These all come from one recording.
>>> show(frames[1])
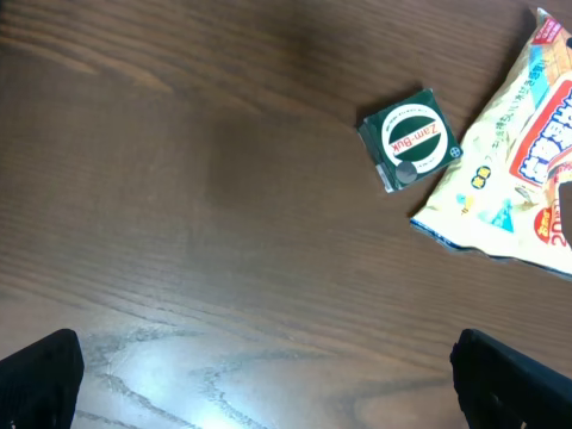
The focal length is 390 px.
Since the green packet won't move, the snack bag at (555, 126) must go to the left in the image to meet it.
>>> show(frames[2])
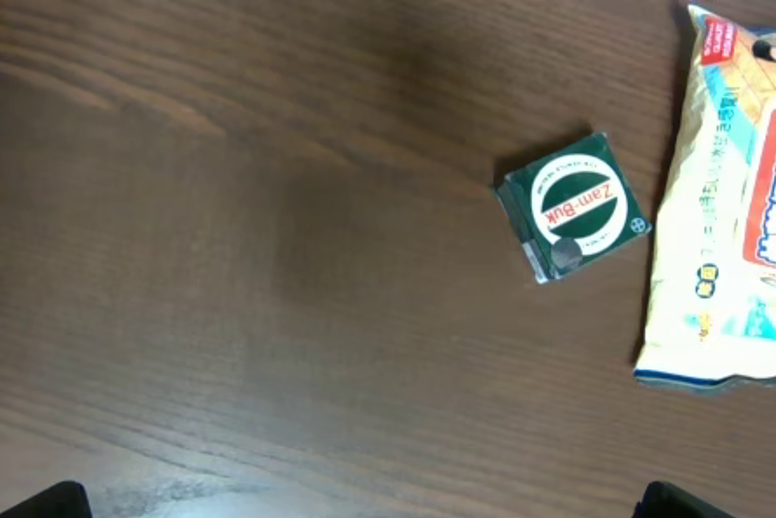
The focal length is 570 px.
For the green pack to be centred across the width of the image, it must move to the left.
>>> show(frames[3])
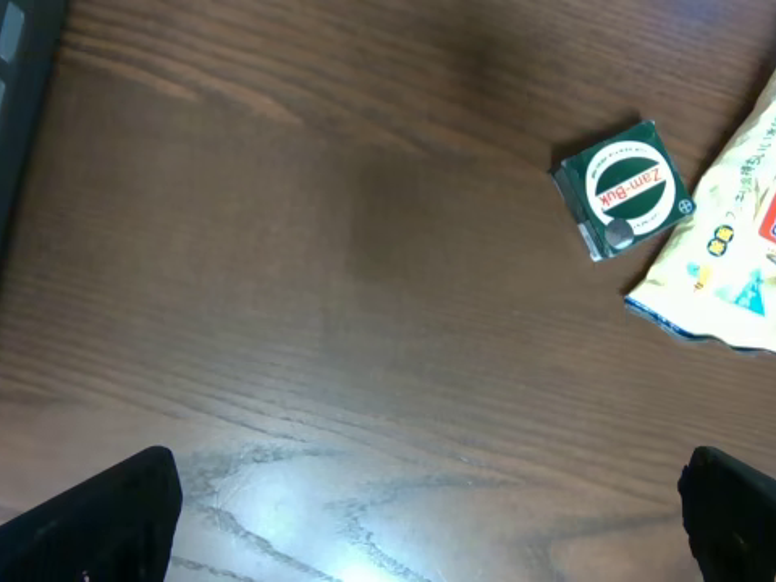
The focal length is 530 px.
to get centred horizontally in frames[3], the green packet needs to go left.
